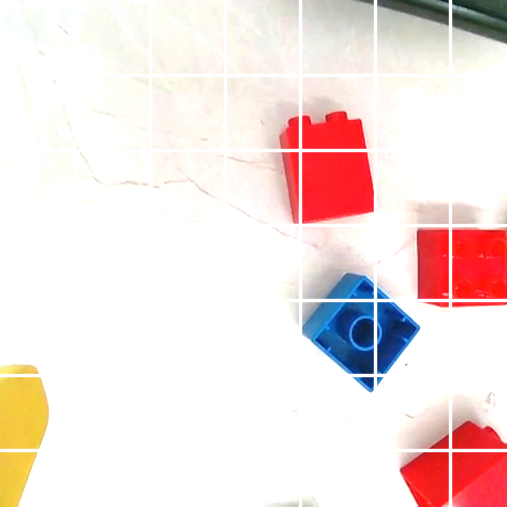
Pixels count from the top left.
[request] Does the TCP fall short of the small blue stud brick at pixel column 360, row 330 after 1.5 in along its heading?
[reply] Yep.
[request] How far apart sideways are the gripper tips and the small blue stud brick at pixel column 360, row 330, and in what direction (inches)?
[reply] right: 1.0
